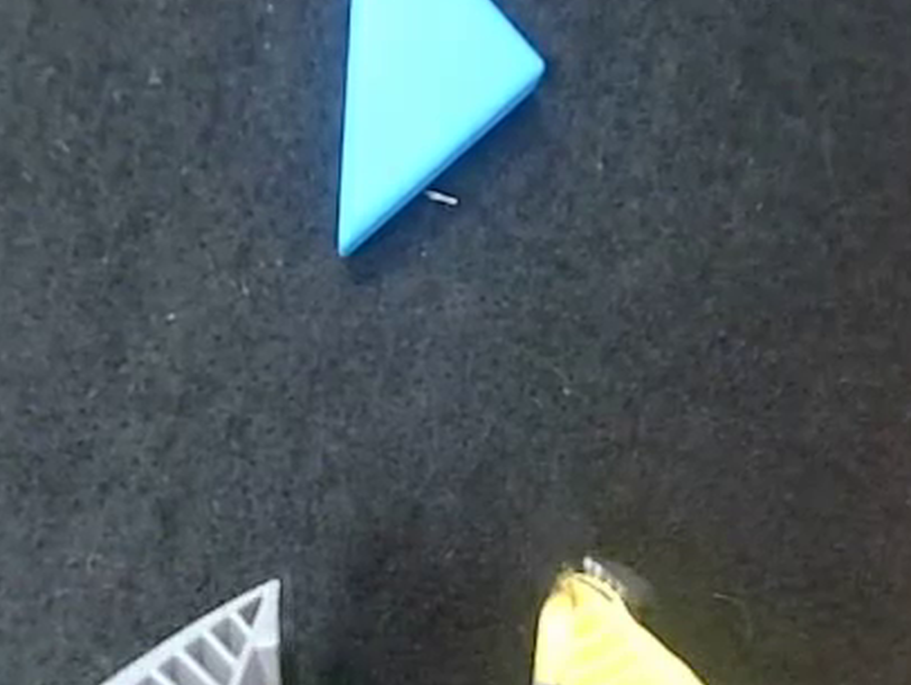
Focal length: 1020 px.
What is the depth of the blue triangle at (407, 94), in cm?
13.3
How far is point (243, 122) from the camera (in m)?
0.138
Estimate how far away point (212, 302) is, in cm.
13.9
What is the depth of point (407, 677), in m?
0.139
